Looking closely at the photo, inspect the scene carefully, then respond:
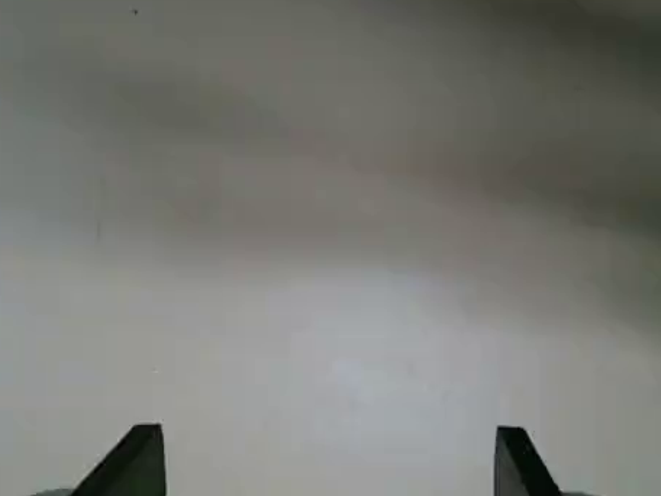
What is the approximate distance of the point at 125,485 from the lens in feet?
0.40

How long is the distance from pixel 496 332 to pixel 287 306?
202 millimetres

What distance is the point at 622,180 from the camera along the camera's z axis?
1.780ft

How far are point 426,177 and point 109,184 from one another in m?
0.28

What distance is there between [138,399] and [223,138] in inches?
9.37

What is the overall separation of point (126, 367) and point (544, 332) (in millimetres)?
388

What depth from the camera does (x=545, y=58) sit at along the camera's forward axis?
20.71 inches

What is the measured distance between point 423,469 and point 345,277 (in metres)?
0.20

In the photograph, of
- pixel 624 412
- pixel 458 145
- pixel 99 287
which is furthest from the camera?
pixel 624 412

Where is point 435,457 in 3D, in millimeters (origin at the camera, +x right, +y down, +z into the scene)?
(101, 201, 532)

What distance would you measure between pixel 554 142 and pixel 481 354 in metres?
0.22

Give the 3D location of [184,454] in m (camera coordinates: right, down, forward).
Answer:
(-0.128, 0.183, 0.502)

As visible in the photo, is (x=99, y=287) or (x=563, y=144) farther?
(x=563, y=144)

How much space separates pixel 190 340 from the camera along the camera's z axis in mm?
498

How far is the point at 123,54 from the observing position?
0.48 m

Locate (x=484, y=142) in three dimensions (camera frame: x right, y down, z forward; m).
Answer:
(0.145, -0.099, 0.523)

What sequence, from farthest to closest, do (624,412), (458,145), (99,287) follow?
(624,412) > (458,145) > (99,287)

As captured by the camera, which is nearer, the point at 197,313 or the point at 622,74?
the point at 197,313

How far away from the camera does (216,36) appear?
0.49 metres

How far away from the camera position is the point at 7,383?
0.48 m

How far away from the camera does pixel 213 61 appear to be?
0.49m

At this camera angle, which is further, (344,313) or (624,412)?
(624,412)

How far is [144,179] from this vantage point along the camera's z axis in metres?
0.49
